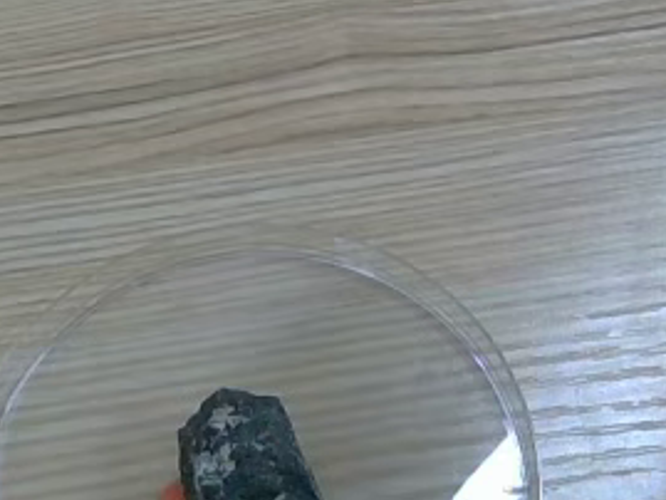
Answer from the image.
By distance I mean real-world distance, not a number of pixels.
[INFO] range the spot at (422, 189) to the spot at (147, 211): 5cm
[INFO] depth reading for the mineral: 14cm
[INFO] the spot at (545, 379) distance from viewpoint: 16cm
